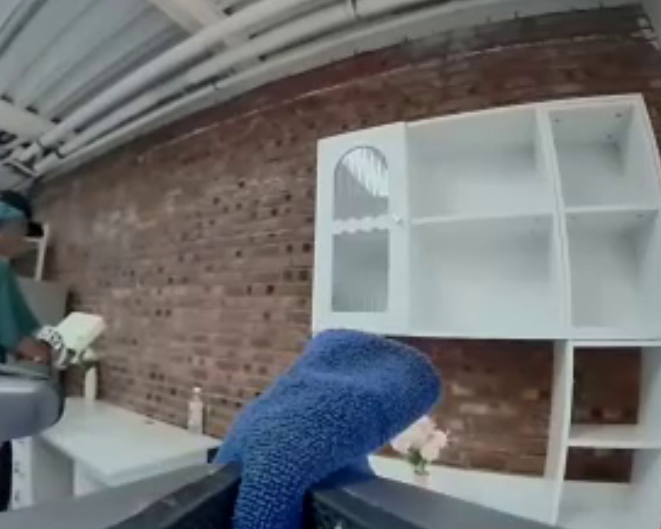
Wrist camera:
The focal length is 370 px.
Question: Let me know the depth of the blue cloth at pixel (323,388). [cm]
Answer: 10.4 cm

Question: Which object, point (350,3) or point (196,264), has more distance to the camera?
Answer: point (196,264)

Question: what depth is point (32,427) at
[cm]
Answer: 12.5 cm

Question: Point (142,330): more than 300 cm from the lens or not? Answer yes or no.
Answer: no

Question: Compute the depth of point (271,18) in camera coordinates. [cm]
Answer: 146.1 cm

